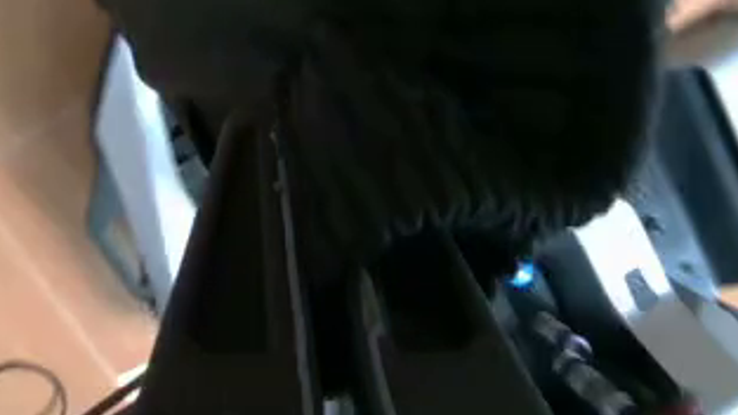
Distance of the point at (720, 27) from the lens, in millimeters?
447 millimeters, roughly.
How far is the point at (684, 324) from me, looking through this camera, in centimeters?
Around 46.5 centimeters.
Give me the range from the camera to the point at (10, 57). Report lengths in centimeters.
Its depth is about 107.4 centimeters.
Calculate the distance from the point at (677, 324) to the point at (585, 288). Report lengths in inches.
Just about 2.1 inches.
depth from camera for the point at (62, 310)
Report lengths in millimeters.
Roughly 1234 millimeters from the viewpoint.
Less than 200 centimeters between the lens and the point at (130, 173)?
yes
